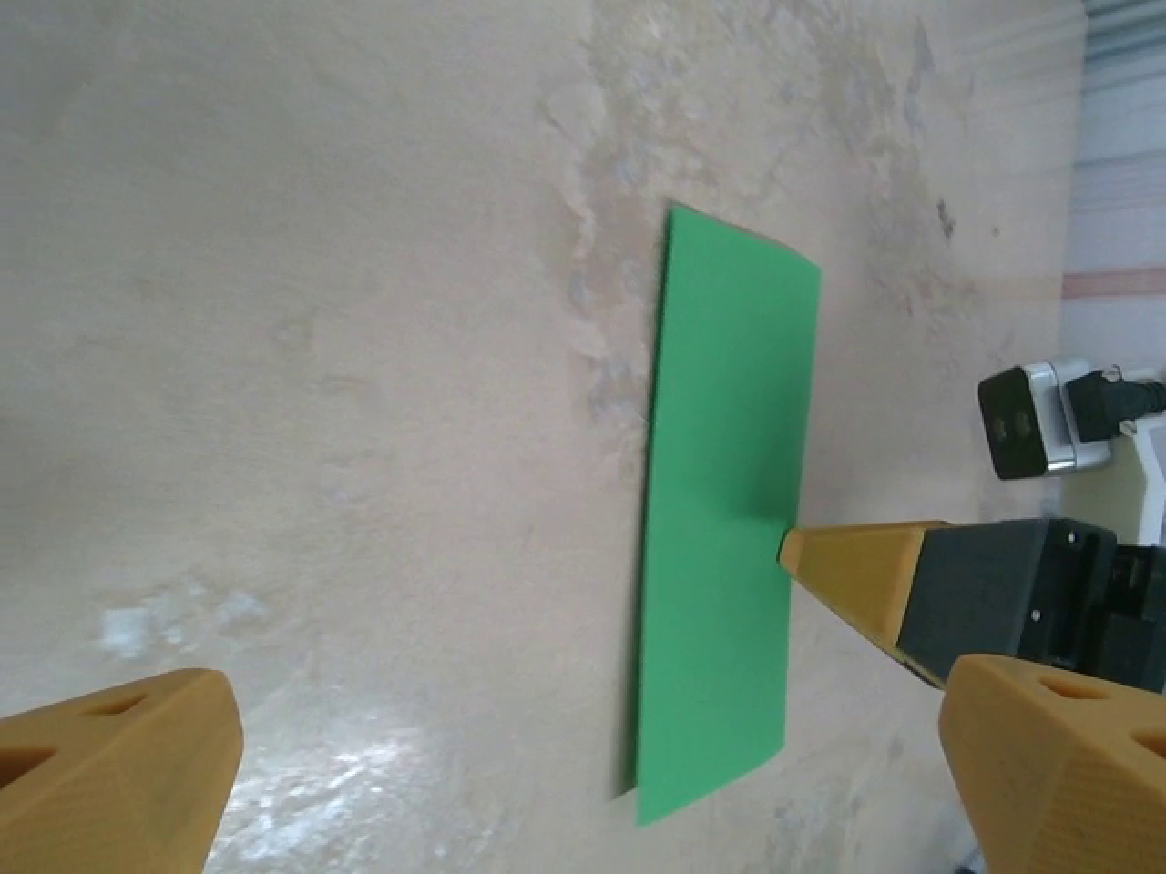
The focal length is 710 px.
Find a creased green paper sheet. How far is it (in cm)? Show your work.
Position in the image: (738, 319)
Edge pixels: (700, 797), (744, 232)
Size in the image = sqrt((744 - 700)^2 + (797 - 232)^2) = 567 px
True size ≈ 21.0 cm
Distance from the camera = focal length * true size / size in the image = 710 * 21.0 / 567 = 26.3 cm
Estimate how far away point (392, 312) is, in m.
0.160
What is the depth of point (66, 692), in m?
0.120
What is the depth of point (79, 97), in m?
0.116
